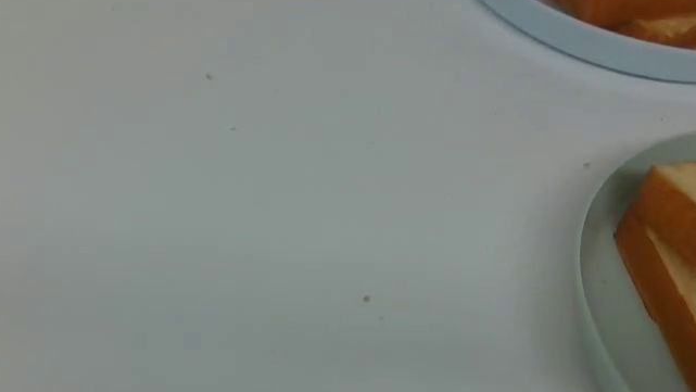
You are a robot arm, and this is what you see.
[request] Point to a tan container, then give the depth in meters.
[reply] Not found
[request] Locate a plate and estimate the distance from the camera (meters).
[reply] x=615, y=337, 0.29 metres
